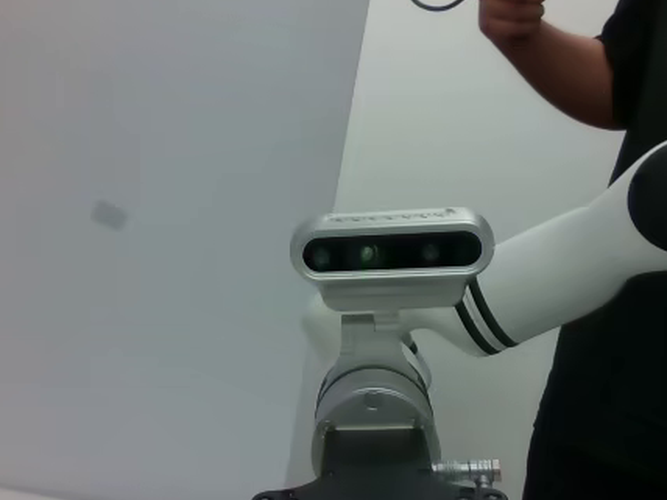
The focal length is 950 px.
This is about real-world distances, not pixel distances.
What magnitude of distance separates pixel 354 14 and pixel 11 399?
1.515 feet

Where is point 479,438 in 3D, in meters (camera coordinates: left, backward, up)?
(-0.290, -1.903, -0.377)

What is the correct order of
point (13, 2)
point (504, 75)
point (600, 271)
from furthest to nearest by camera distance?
point (504, 75) > point (13, 2) > point (600, 271)

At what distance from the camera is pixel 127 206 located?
0.85 metres

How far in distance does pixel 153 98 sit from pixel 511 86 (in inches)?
41.38

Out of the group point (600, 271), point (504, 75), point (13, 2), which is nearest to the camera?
point (600, 271)

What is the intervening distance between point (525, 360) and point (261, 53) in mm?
1205

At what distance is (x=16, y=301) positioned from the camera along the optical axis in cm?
84.5

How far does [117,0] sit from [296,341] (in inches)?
13.45

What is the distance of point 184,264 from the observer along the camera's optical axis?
848mm

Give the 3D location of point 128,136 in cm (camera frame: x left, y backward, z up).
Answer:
(18.3, -84.4, 10.2)

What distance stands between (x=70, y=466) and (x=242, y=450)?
15.7cm

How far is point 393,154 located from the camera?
1756mm

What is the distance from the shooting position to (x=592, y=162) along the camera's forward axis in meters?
1.77

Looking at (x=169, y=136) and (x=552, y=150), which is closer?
(x=169, y=136)

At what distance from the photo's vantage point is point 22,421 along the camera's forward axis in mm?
848

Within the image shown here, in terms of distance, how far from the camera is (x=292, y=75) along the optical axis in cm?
84.6

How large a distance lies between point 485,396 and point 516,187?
1.399ft

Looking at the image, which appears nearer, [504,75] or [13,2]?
[13,2]

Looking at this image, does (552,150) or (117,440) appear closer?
(117,440)

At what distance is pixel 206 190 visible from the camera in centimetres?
84.7

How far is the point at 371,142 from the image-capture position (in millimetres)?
1757

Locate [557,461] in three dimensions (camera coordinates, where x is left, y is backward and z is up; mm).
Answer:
(-220, -949, -210)
